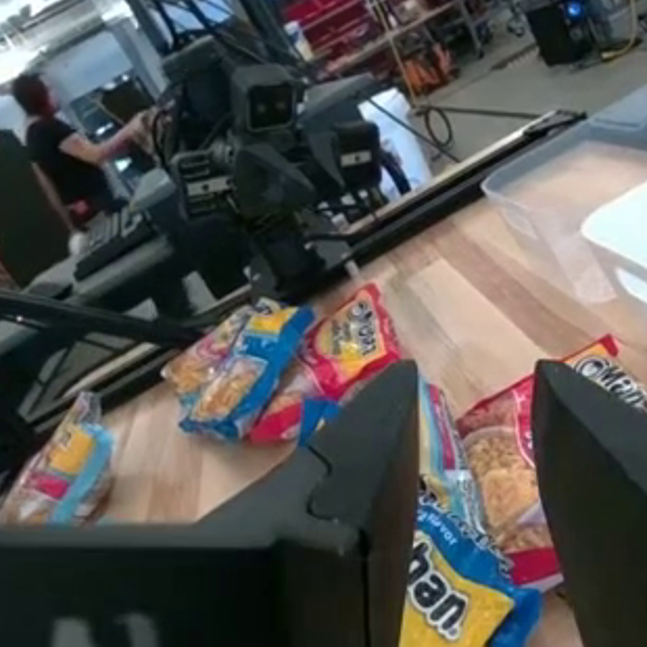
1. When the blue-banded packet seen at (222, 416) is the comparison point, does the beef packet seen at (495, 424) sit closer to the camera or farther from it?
closer
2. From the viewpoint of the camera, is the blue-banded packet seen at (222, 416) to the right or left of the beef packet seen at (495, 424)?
left
